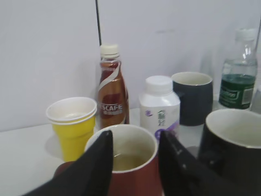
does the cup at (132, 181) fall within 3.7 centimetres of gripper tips no
